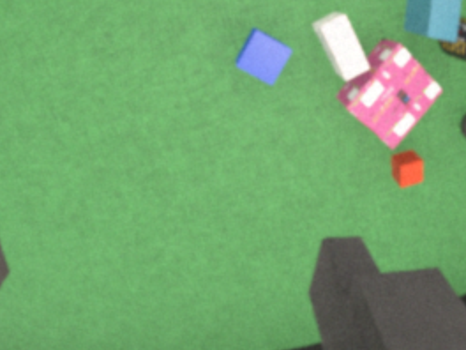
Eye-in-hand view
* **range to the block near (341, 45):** 33.9 cm
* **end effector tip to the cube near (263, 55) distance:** 29.2 cm
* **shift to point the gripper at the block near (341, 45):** right by 14.8 cm, then up by 3.6 cm
